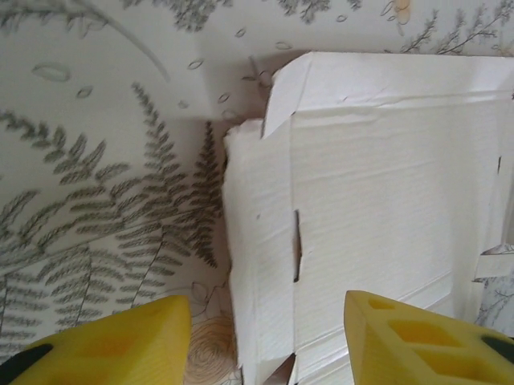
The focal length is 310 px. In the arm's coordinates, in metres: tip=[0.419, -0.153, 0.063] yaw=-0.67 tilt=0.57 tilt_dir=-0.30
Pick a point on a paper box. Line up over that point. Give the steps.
Paper box: at (370, 186)
Going straight down, the gripper lands at: (208, 251)
Gap right in the image ≈ 0.097 m
Gap up in the image ≈ 0.014 m
Image right, in the arm's axes = (cos(yaw), sin(yaw)) = (cos(-0.67), sin(-0.67)) = (0.784, -0.621)
Image up, in the arm's axes = (-sin(yaw), cos(yaw)) = (0.621, 0.784)
Move = gap right · image right + gap up · image up = 0.097 · (0.784, -0.621) + 0.014 · (0.621, 0.784) = (0.085, -0.049) m
Target = tip + move = (0.419, -0.153) + (0.085, -0.049) = (0.504, -0.202) m
Length of the move = √(0.085² + (-0.049)²) = 0.098 m
Lined up already (within 0.02 m)? 0.098 ≥ 0.02, so no
